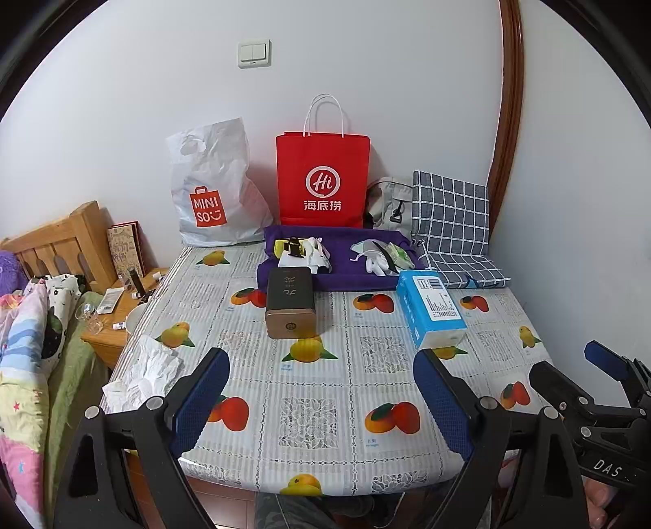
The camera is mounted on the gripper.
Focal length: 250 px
Question: In this picture, how far from the camera is the red paper bag @ (323,179)?
Answer: about 0.585 m

Question: What is the depth value of the blue-checked folded cloth @ (452,227)?
Answer: about 0.604 m

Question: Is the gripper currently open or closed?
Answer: Open

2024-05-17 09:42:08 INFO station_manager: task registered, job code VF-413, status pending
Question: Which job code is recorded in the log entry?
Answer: The recorded job code is VF-413.

Question: Compute the depth of the purple cloth @ (358,280) in camera coordinates.
Answer: about 0.500 m

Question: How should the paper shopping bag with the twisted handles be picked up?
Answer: Lift it gently by its handles

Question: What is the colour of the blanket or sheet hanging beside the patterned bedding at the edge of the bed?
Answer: Green

